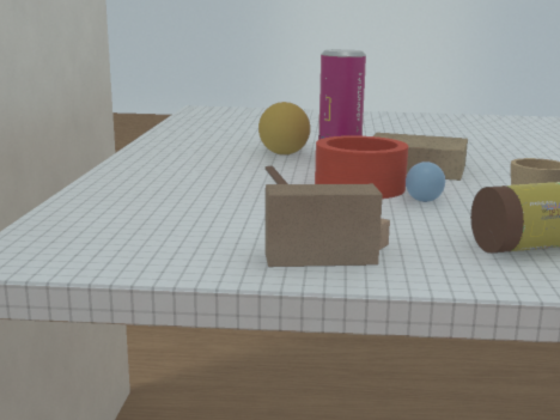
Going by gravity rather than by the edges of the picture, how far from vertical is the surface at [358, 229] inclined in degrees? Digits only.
0

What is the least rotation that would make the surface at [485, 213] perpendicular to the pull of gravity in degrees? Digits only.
90

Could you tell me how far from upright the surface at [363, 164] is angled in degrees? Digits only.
0

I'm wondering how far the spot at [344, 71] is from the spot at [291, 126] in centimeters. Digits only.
10.3

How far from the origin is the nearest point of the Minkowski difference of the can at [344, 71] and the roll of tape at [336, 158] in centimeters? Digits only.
5.1

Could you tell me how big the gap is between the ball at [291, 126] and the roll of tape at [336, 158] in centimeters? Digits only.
11.2

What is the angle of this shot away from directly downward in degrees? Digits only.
75

